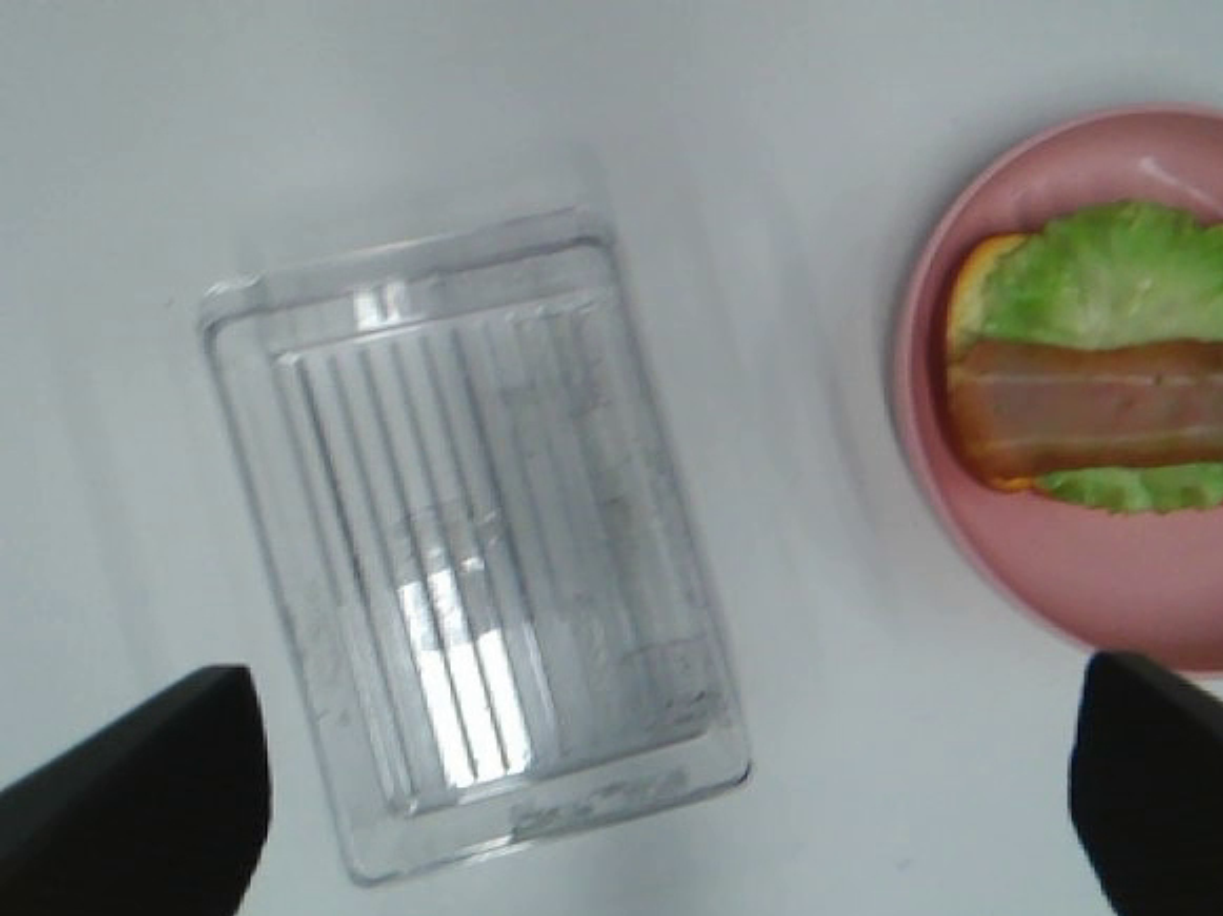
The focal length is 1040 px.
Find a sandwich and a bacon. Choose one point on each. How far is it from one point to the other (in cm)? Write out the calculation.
Sandwich: pixel (1129, 373), depth ~ 37.0 cm
Bacon: pixel (1036, 409), depth ~ 36.6 cm
Difference in the image plane ~ 3.6 cm
Depth difference = 37.0 - 36.6 = 0.4 cm
Straight-line distance = sqrt(difference in the image plane**2 + depth difference**2) = sqrt(3.6**2 + 0.4**2) = 3.6 cm
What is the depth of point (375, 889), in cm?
36.8
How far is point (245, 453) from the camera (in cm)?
37.1
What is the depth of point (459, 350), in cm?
38.0
